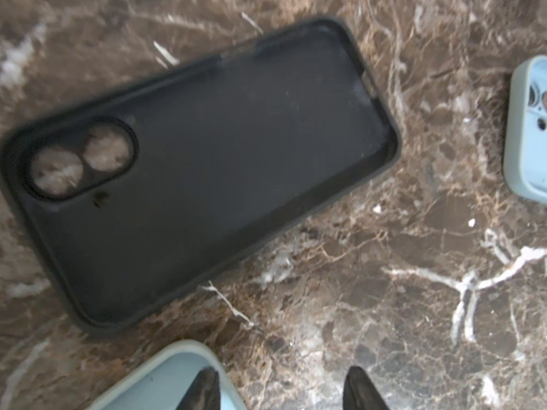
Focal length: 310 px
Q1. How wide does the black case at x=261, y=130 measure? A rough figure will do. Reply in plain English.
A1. Edge to edge, the black case at x=261, y=130 spans 0.08 meters.

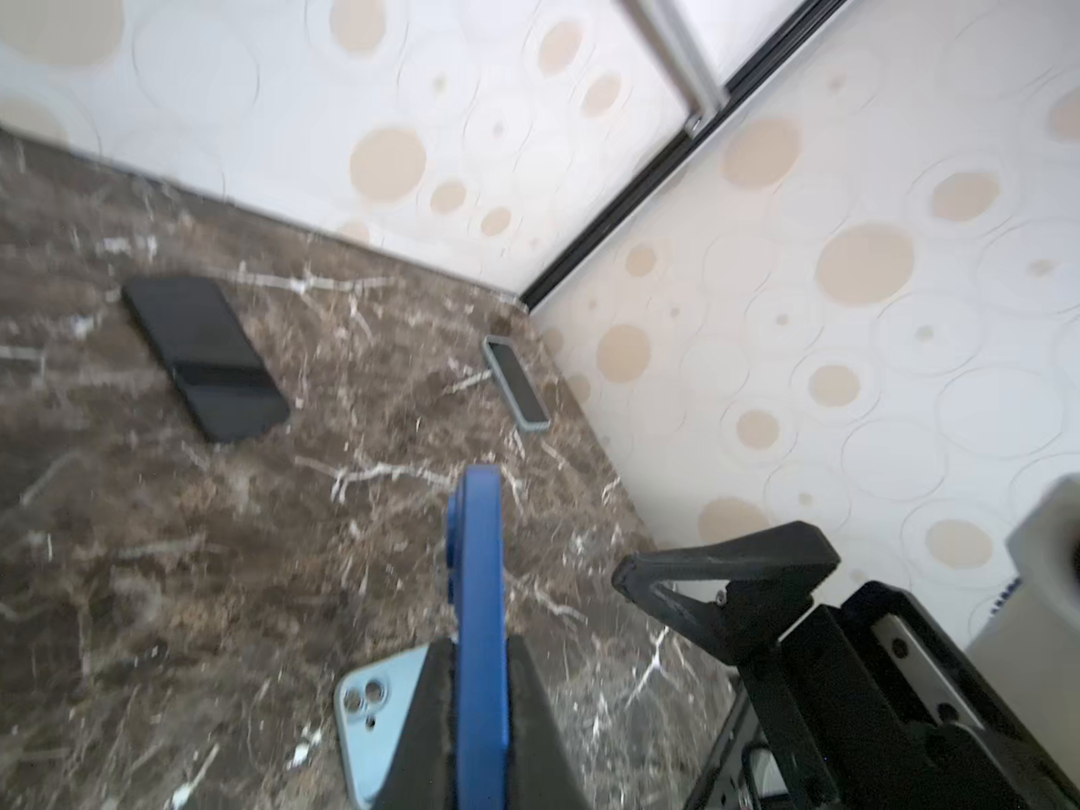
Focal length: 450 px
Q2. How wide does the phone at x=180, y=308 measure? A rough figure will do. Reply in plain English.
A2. Edge to edge, the phone at x=180, y=308 spans 0.07 meters.

